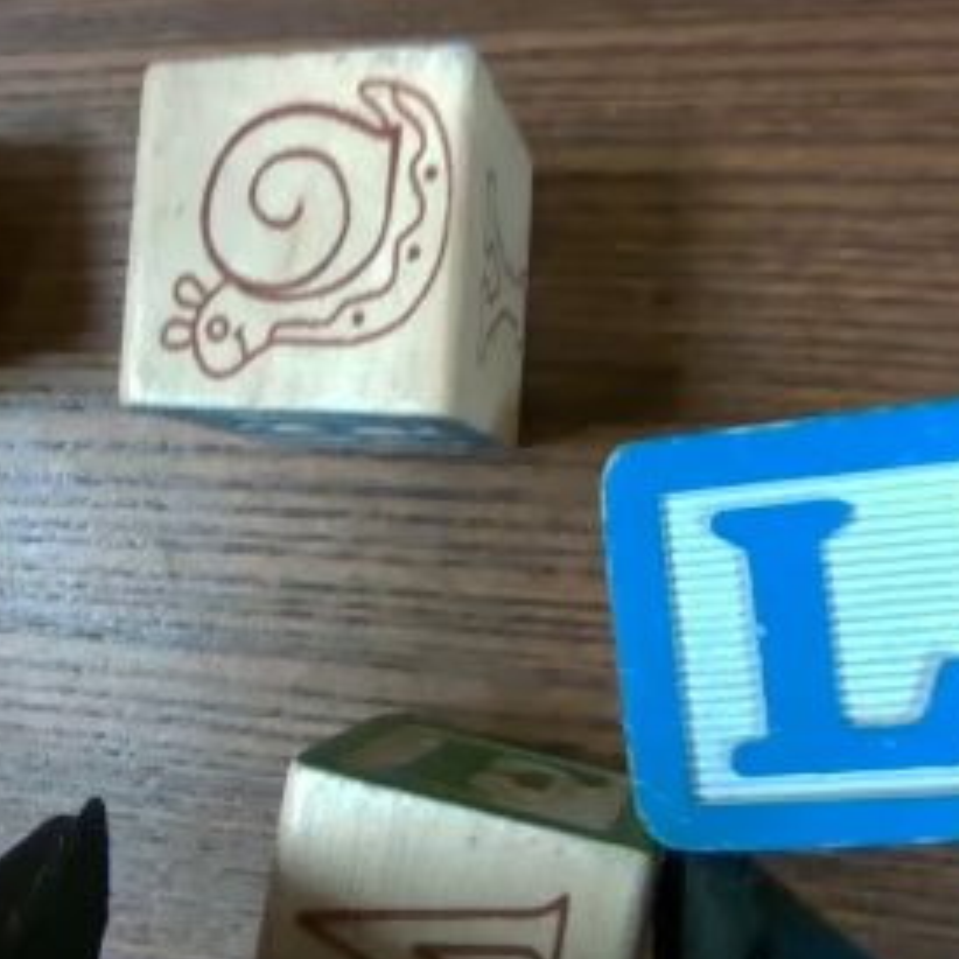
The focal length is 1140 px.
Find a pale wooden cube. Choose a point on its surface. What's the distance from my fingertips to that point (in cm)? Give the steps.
Where the fingertips would meet: pixel (378, 872), depth ≈ 9.5 cm
Pale wooden cube: pixel (467, 855), depth ≈ 8.6 cm
Forward = object depth - fingertip depth = 8.6 - 9.5 = -0.9 cm
Right of the fingertips ≈ 0.7 cm
Down from the fingertips ≈ -0.4 cm
Total distance = √(forward² + right² + down²) = √((-0.9)² + 0.7² + (-0.4)²) = 1.2 cm
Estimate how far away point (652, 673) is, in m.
0.082
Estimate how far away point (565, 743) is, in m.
0.117
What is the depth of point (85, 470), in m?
0.135
